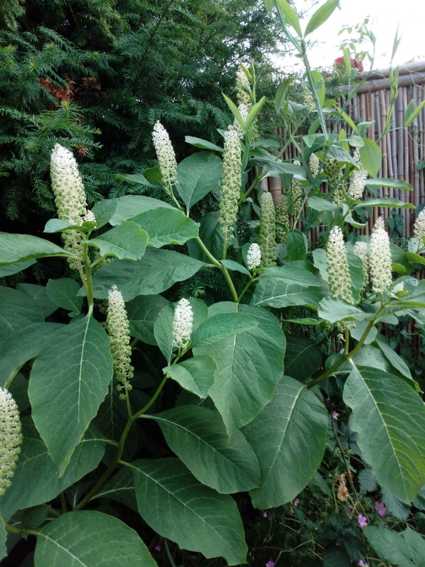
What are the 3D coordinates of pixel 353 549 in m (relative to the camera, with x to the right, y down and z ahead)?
(0.29, 0.55, 0.79)

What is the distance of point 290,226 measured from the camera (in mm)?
1657

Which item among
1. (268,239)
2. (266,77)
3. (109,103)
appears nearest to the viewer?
(268,239)

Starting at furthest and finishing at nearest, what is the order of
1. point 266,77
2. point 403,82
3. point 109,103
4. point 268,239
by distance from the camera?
point 403,82 → point 266,77 → point 109,103 → point 268,239

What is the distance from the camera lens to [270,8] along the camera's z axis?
0.93m

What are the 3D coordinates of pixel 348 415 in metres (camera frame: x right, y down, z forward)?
(0.49, 0.48, 1.39)

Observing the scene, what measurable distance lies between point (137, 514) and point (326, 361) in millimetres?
648

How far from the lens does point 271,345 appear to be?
72 cm

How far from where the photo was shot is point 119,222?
777mm

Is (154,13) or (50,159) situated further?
(154,13)

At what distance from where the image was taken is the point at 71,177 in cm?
70

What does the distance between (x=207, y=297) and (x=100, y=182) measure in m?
0.44

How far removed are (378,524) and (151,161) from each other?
1.20m

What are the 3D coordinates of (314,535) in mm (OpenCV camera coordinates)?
(256, 631, 967)

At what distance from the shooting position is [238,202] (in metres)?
1.23

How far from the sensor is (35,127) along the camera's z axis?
1.02 meters

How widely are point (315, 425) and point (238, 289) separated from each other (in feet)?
1.56

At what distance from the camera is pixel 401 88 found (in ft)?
6.08

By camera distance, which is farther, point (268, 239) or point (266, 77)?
point (266, 77)

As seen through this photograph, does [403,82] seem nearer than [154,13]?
No

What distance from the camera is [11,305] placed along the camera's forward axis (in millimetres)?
820

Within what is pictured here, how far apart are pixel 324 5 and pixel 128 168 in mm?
659

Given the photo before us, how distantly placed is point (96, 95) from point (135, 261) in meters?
0.67
